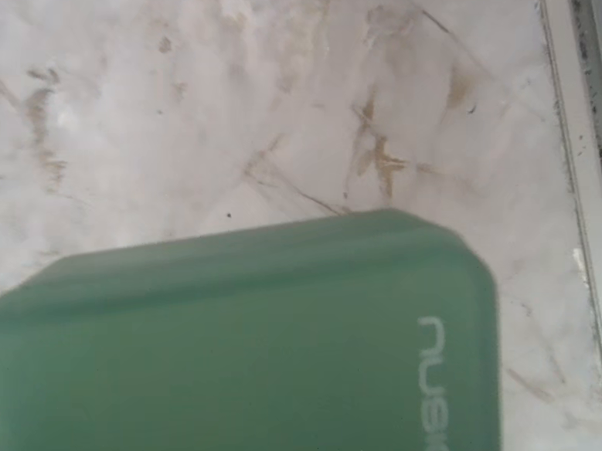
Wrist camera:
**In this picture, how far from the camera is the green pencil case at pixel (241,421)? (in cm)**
about 6.6 cm

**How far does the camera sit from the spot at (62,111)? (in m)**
about 0.164 m

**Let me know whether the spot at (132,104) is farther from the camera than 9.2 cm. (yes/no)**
yes

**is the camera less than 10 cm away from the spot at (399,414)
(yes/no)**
yes

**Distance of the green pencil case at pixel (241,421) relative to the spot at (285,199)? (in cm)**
about 10.8 cm

